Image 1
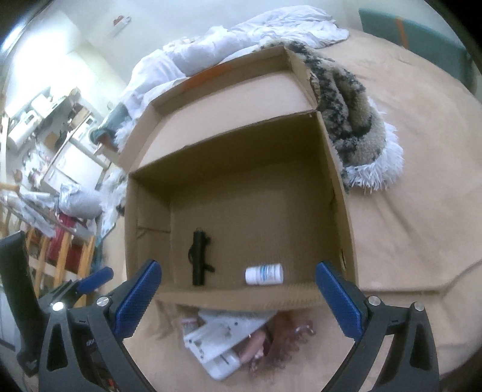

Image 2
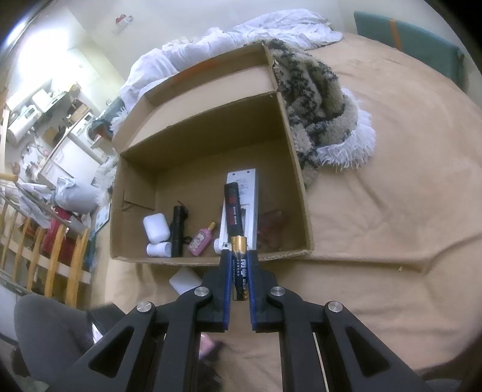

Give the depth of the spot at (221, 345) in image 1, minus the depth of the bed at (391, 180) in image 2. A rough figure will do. -3 centimetres.
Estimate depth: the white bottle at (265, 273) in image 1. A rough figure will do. 22 centimetres.
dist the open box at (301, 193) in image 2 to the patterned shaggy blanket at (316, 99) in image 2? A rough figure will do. 22 centimetres.
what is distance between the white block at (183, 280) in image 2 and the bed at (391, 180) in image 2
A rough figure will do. 35 centimetres.
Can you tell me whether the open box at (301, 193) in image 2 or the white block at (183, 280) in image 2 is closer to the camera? The open box.
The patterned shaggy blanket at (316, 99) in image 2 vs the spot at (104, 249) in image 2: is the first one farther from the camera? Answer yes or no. No.
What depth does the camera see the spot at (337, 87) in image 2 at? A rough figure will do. 24 centimetres.
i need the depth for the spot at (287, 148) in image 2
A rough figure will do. 27 centimetres.
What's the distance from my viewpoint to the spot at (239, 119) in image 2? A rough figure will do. 23 centimetres.
